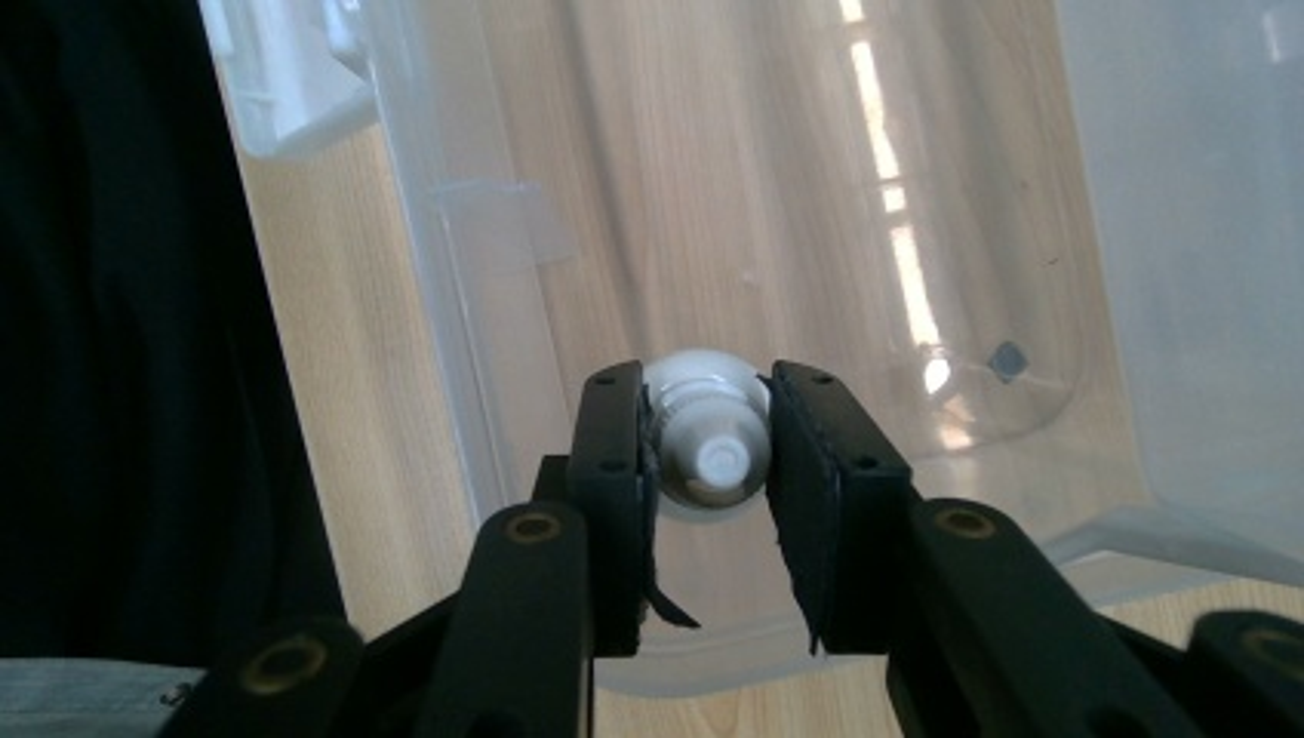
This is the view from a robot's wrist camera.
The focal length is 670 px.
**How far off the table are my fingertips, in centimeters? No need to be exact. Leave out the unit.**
11

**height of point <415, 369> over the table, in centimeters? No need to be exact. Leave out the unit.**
0

